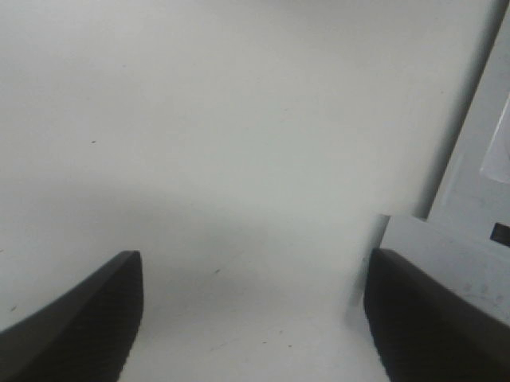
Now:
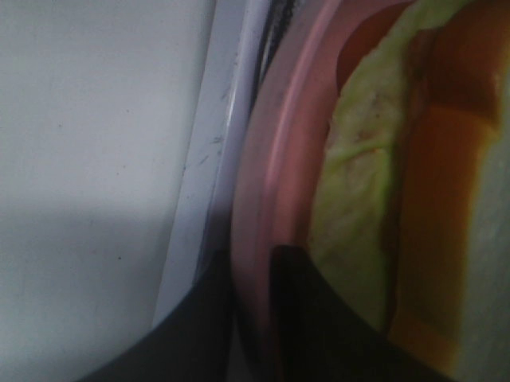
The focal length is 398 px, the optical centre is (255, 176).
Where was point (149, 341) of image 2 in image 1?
on the gripper
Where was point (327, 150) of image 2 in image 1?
out of view
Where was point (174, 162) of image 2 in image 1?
[476, 50]
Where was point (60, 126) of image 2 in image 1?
[435, 20]
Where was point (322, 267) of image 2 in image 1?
out of view
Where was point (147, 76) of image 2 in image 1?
[475, 0]
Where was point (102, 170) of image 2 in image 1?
[445, 47]
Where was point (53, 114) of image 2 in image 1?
[434, 14]
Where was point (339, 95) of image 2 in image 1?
out of view
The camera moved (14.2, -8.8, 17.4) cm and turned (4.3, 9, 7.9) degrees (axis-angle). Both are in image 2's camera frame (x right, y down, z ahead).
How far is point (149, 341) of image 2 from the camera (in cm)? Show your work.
Same point in image 1: it moves with the camera, so can't triangulate
Estimated depth ≈ 7.2 cm
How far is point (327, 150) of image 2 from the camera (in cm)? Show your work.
Same point in image 1: out of view, so can't triangulate
Estimated depth ≈ 11.6 cm
